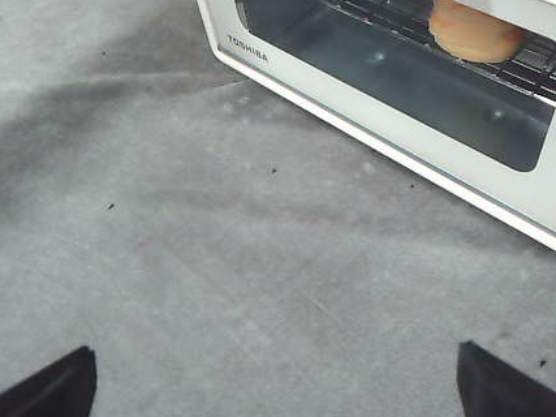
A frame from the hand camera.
**The distance from the gripper fingertips to the oven is what?**
15.9 in

**Tell me the along-axis distance from the gripper's tips to the bread.**
9.2 in

**Lining up with the bread — what's the left/right and up/down move for the gripper?**
right: 4.1 in, up: 2.0 in

